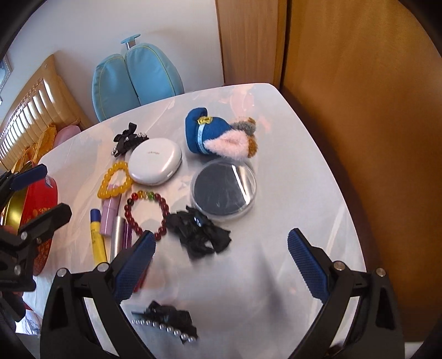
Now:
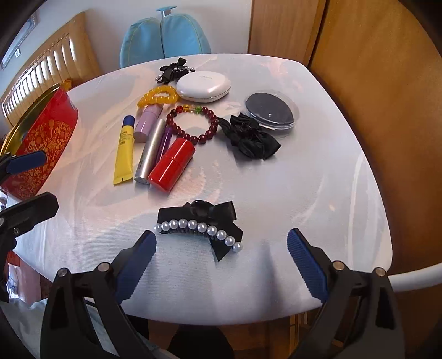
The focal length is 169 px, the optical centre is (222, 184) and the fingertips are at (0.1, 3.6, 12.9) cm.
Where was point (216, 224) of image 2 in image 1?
[172, 325]
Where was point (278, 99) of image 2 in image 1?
[228, 176]
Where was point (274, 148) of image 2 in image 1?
[225, 243]
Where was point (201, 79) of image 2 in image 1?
[149, 157]
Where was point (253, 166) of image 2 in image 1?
[207, 261]
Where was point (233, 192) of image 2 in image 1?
[189, 291]
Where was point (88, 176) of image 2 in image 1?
[78, 264]
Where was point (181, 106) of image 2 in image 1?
[135, 194]
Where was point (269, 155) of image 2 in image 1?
[221, 249]
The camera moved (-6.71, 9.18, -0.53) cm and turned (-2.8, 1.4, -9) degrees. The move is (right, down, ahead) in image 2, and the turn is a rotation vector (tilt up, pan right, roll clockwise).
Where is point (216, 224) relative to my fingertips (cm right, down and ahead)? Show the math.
Match in image 1: (172, 325)
Lens distortion: too large to triangulate
Estimated depth ≈ 12.7 cm
Right of the camera = (x - centre x) · depth / focal length = (216 - 222) · 12.7 / 169 = -0.5 cm
Down from the camera = (y - centre y) · depth / focal length = (224 - 184) · 12.7 / 169 = 3.0 cm
From the fingertips = (right, down, depth) - fingertips = (-0.5, 3.0, 12.7) - (0.1, 3.6, 12.9) = (-0.6, -0.6, -0.2) cm
Would the fingertips close on that exact spot? yes
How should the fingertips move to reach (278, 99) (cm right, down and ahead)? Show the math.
Match in image 1: (228, 176)
Lens distortion: too large to triangulate
Estimated depth ≈ 20.7 cm
Right of the camera ≈ 7.8 cm
Down from the camera ≈ -11.8 cm
From the fingertips = (right, down, depth) - fingertips = (7.8, -11.8, 20.7) - (0.1, 3.6, 12.9) = (7.7, -15.4, 7.8) cm
Would the fingertips close on that exact spot? no
